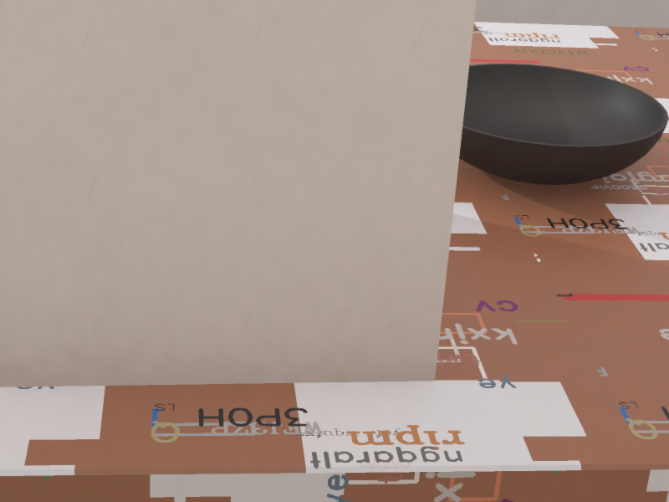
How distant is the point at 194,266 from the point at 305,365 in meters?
0.082

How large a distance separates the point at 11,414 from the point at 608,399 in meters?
0.305

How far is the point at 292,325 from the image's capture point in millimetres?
660

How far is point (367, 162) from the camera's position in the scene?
2.055 ft

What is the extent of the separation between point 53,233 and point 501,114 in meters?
0.504

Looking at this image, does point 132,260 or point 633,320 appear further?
point 633,320

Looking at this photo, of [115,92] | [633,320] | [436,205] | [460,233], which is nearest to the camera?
[115,92]

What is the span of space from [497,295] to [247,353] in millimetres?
186

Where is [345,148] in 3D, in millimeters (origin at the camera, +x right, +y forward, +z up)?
(5, 622, 49)

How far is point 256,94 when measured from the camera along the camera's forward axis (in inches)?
23.79

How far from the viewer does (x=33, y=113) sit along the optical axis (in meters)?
0.594

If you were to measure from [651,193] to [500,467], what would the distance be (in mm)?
387

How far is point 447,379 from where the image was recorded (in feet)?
2.257

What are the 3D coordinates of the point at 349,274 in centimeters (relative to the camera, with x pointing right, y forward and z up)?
(0.7, 65.2, -1.2)

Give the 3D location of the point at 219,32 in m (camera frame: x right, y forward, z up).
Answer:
(-0.052, 0.589, 0.100)

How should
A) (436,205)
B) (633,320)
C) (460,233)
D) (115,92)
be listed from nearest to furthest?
(115,92)
(436,205)
(633,320)
(460,233)

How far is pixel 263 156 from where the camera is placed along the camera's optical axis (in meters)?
0.618

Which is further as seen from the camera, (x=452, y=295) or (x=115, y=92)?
(x=452, y=295)

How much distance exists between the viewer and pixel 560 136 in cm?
102.3

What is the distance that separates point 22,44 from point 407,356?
0.250 metres

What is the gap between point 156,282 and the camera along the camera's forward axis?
0.640 m

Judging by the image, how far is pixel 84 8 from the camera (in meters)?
0.577
